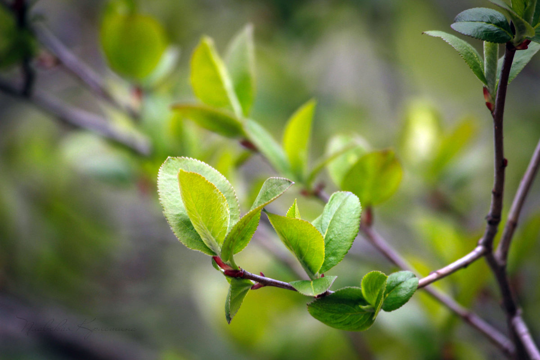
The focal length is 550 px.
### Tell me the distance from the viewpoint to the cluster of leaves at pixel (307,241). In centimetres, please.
It's about 18.6 centimetres away.

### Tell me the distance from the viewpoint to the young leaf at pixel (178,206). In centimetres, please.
It's about 19.3 centimetres away.

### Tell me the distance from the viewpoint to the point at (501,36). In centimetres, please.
It's about 17.7 centimetres away.

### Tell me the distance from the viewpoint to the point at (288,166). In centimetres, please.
It's about 26.4 centimetres away.

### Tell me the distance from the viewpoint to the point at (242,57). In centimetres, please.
It's about 26.8 centimetres away.

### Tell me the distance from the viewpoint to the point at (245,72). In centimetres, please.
It's about 26.7 centimetres away.

